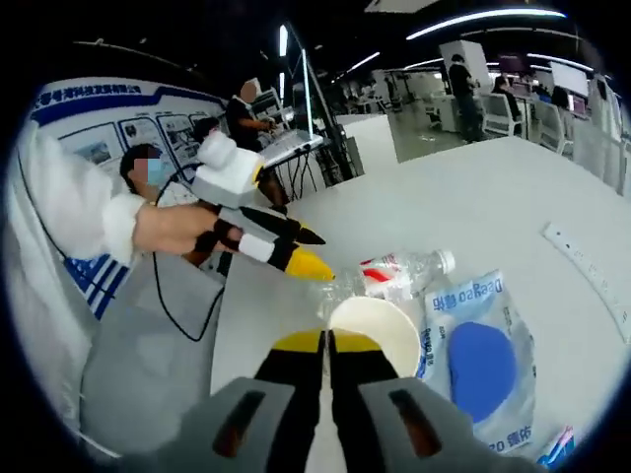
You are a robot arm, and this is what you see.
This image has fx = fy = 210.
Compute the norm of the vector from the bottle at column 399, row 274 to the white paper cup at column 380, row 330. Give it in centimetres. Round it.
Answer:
approx 9 cm
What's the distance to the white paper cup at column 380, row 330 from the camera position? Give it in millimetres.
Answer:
126 mm.
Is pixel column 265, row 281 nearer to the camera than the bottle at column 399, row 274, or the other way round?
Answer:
The bottle at column 399, row 274, by the look of it.
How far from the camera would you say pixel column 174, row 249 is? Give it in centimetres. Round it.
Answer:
It's about 20 cm away.
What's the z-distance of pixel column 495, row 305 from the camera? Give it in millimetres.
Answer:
Somewhere near 162 mm.
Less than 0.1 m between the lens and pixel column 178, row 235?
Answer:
No.
